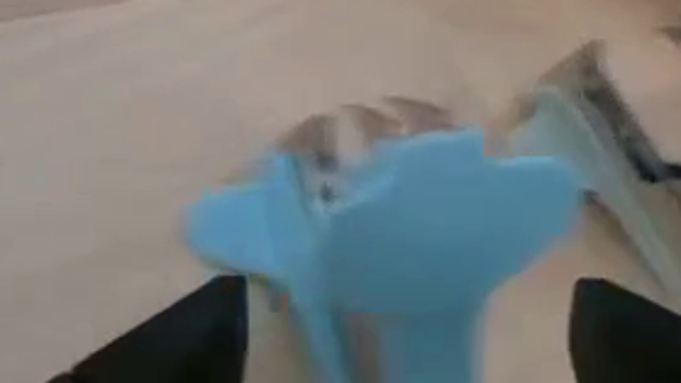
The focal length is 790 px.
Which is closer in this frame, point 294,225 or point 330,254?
point 330,254

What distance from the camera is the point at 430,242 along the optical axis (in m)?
0.087

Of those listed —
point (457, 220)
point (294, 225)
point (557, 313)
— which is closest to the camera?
point (457, 220)

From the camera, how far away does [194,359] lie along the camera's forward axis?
3.13 inches

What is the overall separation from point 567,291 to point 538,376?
0.018 m

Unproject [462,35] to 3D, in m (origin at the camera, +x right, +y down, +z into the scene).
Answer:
(0.025, -0.032, 0.161)

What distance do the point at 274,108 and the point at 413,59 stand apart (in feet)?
0.106

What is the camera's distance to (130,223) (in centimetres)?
12.2

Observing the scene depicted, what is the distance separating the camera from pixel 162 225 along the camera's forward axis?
124 millimetres

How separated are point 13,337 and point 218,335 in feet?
0.130

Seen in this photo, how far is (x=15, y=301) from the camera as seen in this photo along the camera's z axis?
0.112m

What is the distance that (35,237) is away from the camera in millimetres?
116

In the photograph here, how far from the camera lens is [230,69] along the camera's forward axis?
138 mm

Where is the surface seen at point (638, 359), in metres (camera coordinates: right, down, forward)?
(0.032, 0.018, 0.087)

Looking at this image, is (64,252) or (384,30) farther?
(384,30)

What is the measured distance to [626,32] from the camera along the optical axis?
0.589 ft

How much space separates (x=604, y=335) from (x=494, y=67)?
7.9cm

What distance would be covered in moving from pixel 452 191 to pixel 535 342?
66 mm

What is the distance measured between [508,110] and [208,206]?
0.066 meters

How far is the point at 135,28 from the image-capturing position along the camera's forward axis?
0.135m

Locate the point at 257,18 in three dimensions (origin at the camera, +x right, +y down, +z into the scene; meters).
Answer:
(-0.015, -0.032, 0.144)

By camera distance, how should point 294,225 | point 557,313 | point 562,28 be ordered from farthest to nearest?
point 562,28 > point 557,313 > point 294,225

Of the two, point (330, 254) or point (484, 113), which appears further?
point (484, 113)
